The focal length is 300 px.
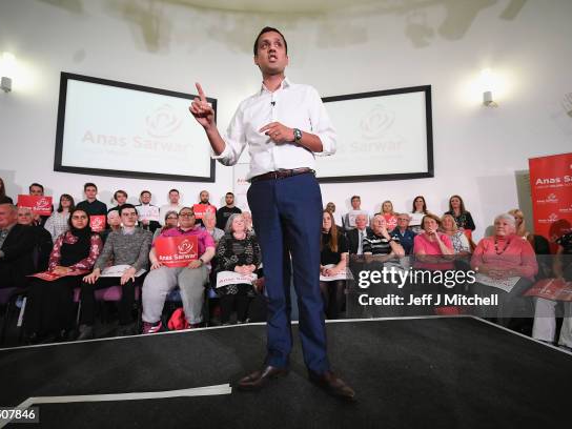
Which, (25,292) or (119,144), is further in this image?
(119,144)

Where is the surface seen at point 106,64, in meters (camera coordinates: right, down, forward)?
(-3.13, -2.62, 5.26)

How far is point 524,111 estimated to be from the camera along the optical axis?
4910 mm

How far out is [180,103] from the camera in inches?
221

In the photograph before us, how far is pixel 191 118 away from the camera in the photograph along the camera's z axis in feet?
18.3

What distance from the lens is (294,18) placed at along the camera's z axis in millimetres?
6039

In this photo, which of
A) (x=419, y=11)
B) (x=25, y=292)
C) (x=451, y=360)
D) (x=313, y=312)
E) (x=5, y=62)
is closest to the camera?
(x=313, y=312)

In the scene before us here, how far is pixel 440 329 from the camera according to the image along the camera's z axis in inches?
85.8

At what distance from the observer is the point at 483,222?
5097 millimetres

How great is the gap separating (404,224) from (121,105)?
507cm

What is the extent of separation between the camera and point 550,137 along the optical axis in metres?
4.76

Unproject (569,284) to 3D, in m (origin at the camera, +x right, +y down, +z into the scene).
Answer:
(2.27, 0.56, 2.38)

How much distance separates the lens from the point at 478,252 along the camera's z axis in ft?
10.0

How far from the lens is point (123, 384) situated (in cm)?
140

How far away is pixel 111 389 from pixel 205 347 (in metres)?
0.58

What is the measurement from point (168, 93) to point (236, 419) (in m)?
5.68

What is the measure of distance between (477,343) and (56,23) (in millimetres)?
7232

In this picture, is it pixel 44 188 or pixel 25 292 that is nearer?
pixel 25 292

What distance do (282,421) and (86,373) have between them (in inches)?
43.3

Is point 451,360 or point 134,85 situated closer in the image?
point 451,360

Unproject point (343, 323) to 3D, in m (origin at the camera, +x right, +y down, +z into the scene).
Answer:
(0.45, 0.85, 2.34)

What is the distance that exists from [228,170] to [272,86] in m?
4.49

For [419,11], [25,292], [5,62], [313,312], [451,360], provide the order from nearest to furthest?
[313,312]
[451,360]
[25,292]
[5,62]
[419,11]
